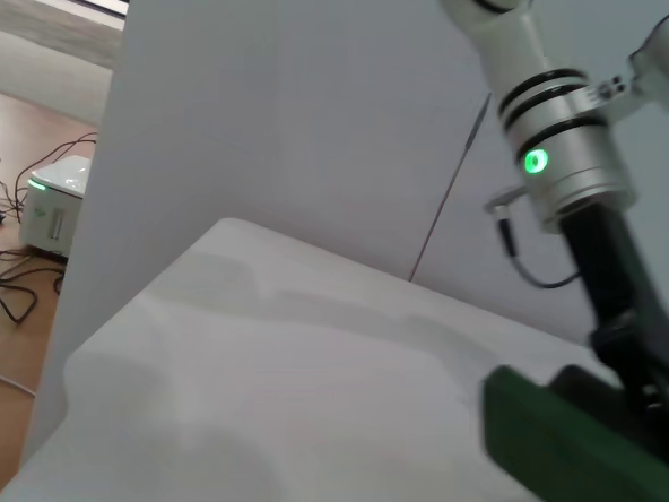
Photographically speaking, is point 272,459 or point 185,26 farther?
point 185,26

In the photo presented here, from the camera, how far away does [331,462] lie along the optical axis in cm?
40.5

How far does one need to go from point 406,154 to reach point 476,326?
192mm

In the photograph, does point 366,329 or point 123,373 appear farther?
point 366,329

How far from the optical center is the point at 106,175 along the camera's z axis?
755 millimetres

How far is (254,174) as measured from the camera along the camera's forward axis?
73.4cm

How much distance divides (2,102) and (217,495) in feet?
9.914

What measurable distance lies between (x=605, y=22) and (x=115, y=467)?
0.579 m

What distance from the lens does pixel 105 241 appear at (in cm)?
78.3

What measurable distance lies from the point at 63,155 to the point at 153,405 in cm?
246.7

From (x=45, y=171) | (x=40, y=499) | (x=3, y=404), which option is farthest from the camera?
(x=45, y=171)

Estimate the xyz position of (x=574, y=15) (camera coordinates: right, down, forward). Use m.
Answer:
(0.226, -0.222, 0.654)

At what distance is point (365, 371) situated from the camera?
52.9 cm

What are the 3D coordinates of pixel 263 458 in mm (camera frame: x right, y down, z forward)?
(-40, 117, 385)

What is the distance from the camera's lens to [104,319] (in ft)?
2.679

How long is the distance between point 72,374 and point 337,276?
33.9 centimetres

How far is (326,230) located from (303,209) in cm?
3.3

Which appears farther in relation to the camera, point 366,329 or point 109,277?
point 109,277

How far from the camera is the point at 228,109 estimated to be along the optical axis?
71.2cm

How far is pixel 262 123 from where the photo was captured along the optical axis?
714 mm

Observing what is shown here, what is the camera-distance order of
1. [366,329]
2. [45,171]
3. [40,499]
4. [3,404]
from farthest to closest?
1. [45,171]
2. [3,404]
3. [366,329]
4. [40,499]

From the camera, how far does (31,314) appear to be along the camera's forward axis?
1688 mm

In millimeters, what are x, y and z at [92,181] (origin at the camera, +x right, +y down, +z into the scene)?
(-268, -77, 762)
